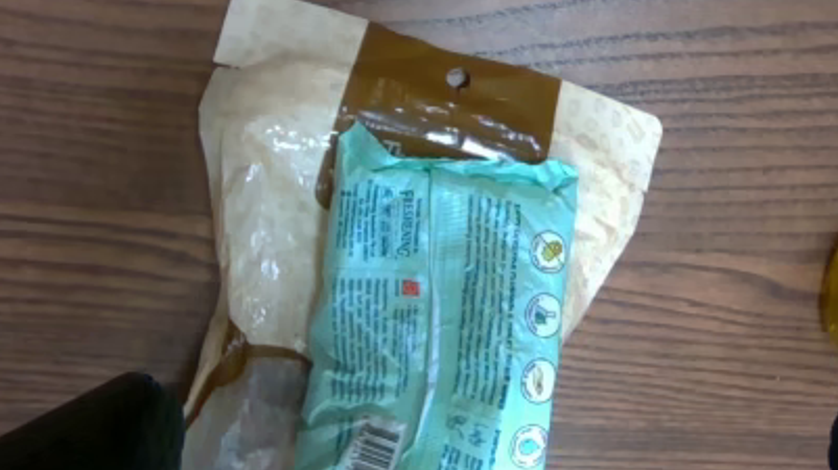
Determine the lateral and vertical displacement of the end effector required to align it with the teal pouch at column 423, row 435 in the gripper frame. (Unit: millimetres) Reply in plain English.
The horizontal and vertical correction to target the teal pouch is 21 mm left and 84 mm down.
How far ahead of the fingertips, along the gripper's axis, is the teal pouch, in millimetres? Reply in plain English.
Looking down the gripper's axis, the fingertips are behind the teal pouch by 74 mm.
